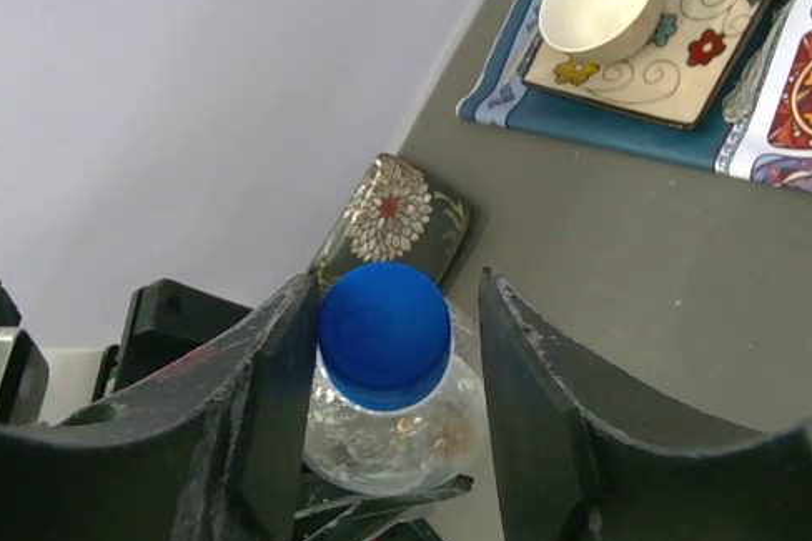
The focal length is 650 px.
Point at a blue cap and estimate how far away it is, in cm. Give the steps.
Pixel: (385, 315)
Endpoints: (385, 263), (385, 410)
Apparent span = 410 - 263 = 147 px
True span ~ 3.2 cm
Distance = focal length * true span / apparent span = 650 * 3.2 / 147 = 14.1 cm
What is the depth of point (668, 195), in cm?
56.3
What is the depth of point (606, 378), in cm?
8.8
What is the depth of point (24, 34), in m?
0.61
